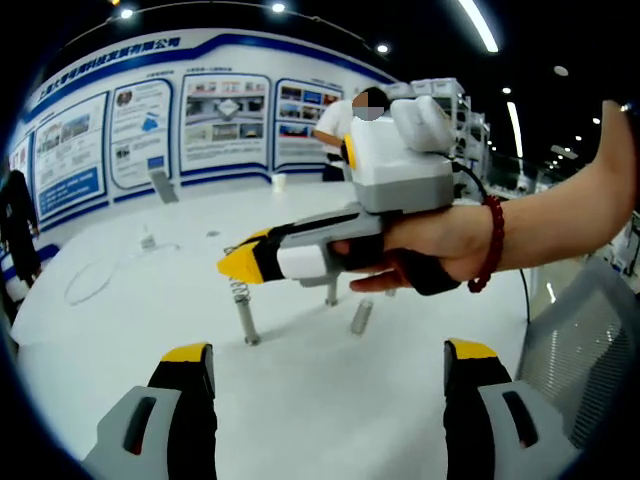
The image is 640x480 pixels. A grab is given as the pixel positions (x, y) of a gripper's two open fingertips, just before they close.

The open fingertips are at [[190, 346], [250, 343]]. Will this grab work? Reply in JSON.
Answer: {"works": false, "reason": "misses"}

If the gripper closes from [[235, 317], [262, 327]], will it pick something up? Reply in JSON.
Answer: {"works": true}

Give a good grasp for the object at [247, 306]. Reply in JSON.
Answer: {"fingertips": [[230, 325], [264, 318]]}

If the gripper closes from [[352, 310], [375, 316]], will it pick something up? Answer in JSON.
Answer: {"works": true}

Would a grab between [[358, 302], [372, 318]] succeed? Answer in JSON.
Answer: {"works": false, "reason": "slips"}

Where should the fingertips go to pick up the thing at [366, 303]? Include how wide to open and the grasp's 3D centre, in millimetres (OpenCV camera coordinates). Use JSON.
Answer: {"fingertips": [[349, 312], [377, 317]], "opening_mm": 35, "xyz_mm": [46, 85, 246]}

